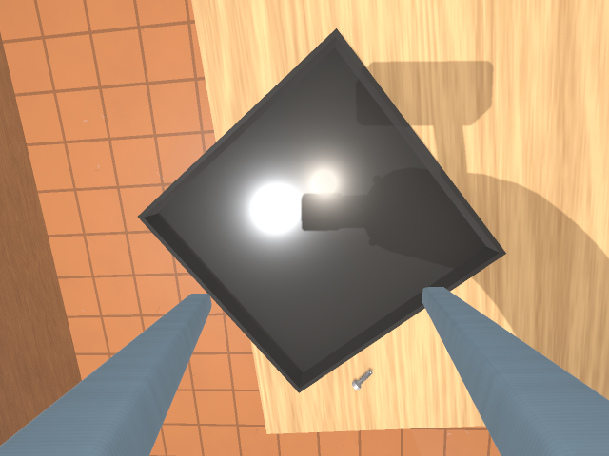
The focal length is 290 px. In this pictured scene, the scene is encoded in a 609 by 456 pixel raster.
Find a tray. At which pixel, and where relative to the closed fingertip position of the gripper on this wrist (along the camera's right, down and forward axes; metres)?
[321, 218], offset (0.009, -0.031, 0.127)

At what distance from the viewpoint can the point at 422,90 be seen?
20.5 centimetres

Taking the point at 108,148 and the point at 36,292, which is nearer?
the point at 108,148

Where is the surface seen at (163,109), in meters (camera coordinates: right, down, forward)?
(-0.110, -0.092, 0.223)

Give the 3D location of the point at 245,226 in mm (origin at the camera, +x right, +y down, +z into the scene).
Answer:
(-48, -1, 231)

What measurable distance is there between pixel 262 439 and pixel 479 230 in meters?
0.27

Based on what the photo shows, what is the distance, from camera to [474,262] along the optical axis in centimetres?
21.4

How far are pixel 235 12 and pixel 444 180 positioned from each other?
188 millimetres

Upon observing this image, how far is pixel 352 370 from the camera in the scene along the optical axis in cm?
25.2

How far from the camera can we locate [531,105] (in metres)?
0.20

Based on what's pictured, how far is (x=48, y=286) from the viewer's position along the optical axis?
961mm

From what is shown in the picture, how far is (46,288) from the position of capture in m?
0.96

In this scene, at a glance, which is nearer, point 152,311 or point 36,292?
point 152,311

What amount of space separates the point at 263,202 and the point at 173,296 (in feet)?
0.39

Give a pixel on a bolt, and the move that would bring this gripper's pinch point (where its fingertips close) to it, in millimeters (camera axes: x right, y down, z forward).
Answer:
[361,380], offset (45, 108, 150)

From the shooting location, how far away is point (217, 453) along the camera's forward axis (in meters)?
0.28

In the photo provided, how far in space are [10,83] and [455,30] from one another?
1188 millimetres

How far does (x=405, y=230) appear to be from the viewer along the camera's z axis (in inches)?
8.74

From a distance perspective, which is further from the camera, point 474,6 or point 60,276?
point 60,276
